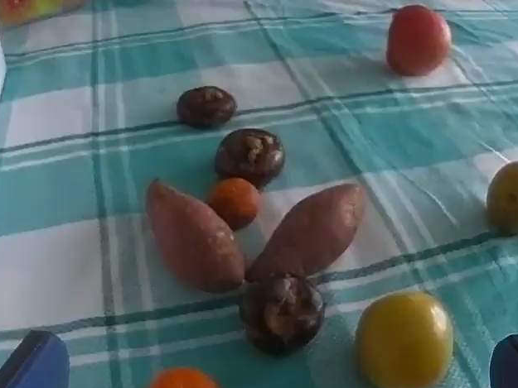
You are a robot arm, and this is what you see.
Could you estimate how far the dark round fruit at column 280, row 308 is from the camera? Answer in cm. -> 24.8cm
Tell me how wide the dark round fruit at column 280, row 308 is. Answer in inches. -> 1.7in
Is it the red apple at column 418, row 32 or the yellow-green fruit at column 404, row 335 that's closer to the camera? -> the yellow-green fruit
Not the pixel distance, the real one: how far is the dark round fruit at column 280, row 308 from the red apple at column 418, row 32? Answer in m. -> 0.301m
